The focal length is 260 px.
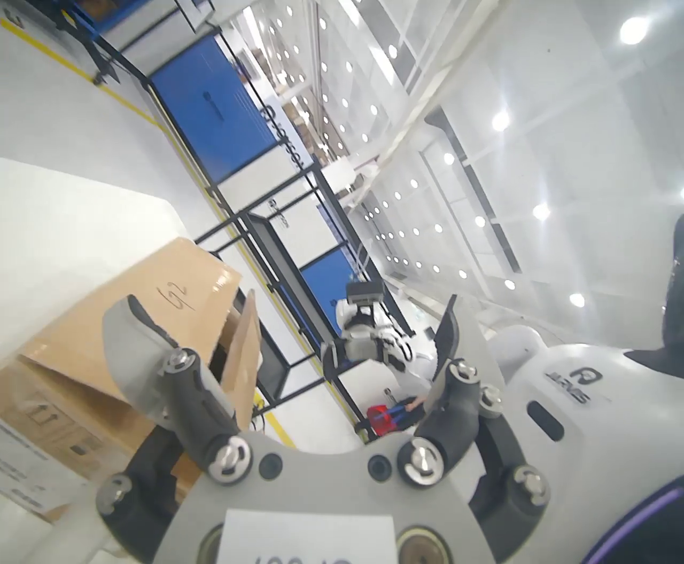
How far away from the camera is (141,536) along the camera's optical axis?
0.057 m

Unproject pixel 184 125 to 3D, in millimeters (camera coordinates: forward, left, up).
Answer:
(2936, 1694, 1915)

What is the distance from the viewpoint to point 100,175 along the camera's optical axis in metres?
1.504

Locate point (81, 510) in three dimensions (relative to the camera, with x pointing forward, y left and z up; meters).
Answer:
(0.196, 0.217, -0.198)

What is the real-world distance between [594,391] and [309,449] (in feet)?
7.010

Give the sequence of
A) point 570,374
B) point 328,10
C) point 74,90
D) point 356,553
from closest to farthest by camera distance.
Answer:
point 356,553 < point 570,374 < point 74,90 < point 328,10

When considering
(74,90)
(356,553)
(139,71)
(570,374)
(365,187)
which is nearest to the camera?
(356,553)

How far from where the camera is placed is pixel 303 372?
9.221 ft

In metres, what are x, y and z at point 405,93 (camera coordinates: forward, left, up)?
(4.488, -1.424, 3.501)

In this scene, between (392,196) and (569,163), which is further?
(392,196)

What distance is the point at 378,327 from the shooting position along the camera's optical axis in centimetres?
48.6

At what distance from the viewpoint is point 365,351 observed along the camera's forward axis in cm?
45.3

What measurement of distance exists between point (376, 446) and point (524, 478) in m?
0.041

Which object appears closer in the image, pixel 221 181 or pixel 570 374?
pixel 570 374

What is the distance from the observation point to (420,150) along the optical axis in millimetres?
5172

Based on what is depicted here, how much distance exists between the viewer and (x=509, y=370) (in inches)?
19.93

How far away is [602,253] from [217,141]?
18.348 feet

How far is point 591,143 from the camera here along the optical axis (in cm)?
305.3

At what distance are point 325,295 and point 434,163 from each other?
3898 mm

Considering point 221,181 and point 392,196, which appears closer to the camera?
point 221,181

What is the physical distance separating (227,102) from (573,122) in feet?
14.723

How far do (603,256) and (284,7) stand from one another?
6.399 m

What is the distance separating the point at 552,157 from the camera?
3572mm
